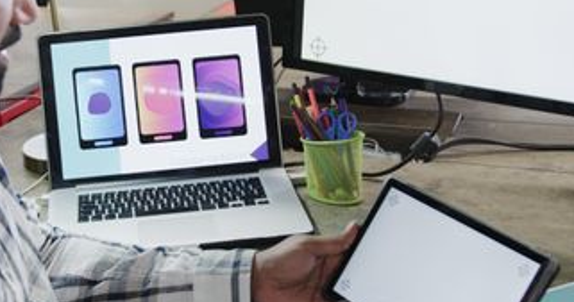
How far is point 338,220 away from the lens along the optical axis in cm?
124

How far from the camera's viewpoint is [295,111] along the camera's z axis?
1298 mm

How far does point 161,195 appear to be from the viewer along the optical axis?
130cm

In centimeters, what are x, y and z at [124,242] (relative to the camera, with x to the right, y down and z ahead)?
(-20, 11, 120)

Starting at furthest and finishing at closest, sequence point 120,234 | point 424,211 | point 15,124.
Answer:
point 15,124 > point 120,234 > point 424,211

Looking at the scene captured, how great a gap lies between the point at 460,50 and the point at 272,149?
0.29 m

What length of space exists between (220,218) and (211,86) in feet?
0.73

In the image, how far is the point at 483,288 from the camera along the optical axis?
95 centimetres

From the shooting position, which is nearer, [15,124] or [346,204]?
[346,204]

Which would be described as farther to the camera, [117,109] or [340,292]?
[117,109]

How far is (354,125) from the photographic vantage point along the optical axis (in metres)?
1.30

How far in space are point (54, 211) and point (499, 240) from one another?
0.61 m

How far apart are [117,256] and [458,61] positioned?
546mm

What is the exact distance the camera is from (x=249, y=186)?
1324mm

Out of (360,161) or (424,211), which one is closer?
(424,211)

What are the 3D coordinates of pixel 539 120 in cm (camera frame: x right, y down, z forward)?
(40, -5, 157)

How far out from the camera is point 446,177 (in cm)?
136

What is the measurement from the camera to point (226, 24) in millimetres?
1374

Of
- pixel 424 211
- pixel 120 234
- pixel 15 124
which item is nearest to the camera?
pixel 424 211

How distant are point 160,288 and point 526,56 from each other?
1.89ft

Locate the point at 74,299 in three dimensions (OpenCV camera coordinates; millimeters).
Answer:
(-237, 166, 1062)

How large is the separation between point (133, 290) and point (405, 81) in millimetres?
538

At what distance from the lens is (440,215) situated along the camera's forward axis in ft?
3.32
